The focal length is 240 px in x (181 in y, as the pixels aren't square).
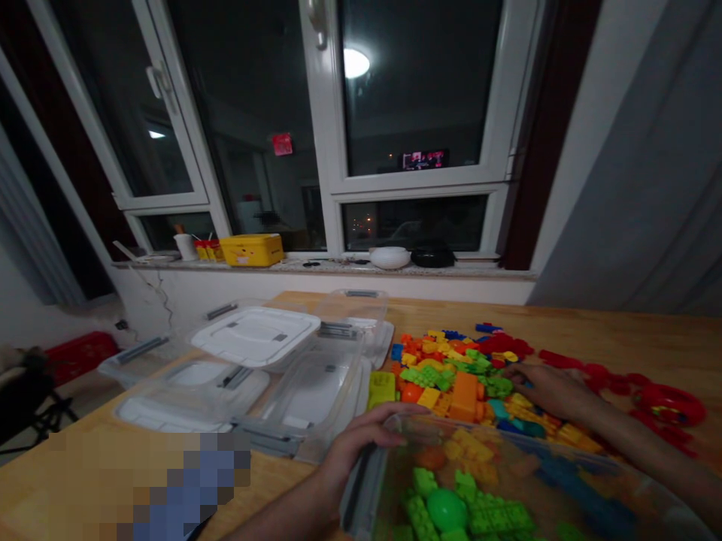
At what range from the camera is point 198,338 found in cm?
44.6

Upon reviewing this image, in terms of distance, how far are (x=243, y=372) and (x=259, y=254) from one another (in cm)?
69.3

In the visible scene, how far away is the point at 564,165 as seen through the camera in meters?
0.639

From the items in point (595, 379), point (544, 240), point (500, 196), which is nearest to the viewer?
point (595, 379)

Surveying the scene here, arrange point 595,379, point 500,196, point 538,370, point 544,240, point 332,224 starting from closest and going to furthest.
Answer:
point 538,370, point 595,379, point 544,240, point 500,196, point 332,224

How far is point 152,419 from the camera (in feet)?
1.230

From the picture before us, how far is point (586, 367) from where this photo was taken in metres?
0.500

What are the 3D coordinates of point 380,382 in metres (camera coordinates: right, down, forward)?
(0.035, 0.281, 0.457)

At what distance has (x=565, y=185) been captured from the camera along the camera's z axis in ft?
2.142

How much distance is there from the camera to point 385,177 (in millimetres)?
844

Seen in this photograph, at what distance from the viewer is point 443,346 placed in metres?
0.522

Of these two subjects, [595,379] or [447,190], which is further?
[447,190]

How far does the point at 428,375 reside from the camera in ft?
1.436

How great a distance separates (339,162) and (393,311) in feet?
2.352

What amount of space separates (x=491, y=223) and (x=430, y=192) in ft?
0.823

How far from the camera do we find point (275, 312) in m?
0.533

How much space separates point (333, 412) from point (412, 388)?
0.148m

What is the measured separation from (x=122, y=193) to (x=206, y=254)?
632mm

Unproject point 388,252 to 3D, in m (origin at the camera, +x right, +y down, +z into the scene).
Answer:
(0.093, -0.083, 0.844)

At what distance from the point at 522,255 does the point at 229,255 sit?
1041 millimetres

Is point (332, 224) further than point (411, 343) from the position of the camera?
Yes

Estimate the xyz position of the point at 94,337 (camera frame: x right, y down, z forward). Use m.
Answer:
(-1.771, 0.598, 1.450)
